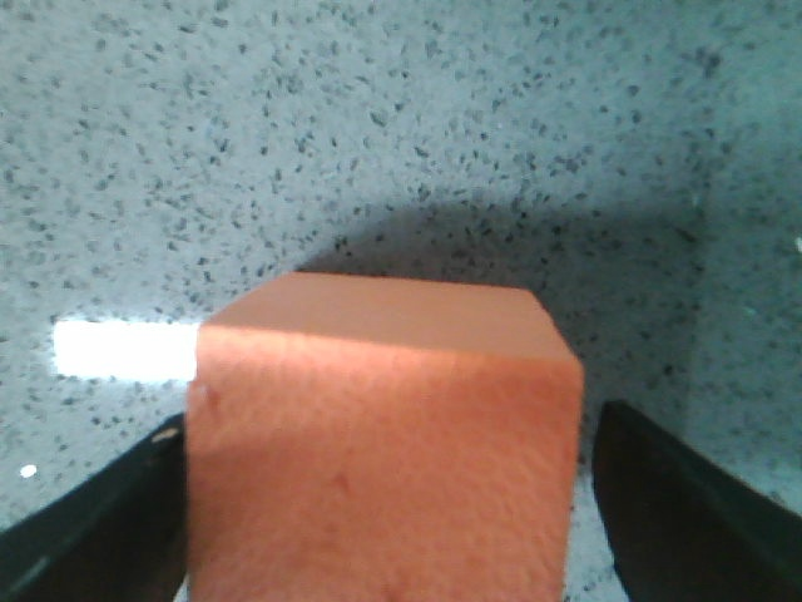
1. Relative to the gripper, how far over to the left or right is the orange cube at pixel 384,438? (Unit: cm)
Left by 0.5 cm
